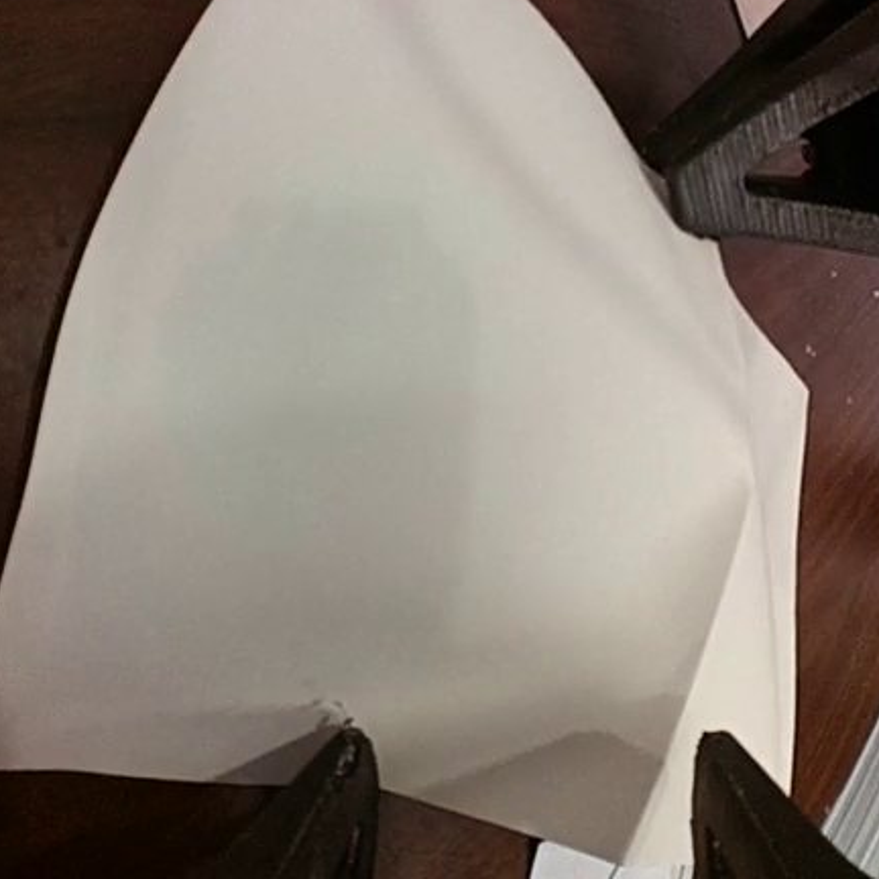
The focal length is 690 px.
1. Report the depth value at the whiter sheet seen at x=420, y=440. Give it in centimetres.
10.7
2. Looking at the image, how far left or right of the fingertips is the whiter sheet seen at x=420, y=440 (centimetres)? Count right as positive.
-1.8
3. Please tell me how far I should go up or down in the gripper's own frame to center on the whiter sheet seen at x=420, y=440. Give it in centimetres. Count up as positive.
3.8
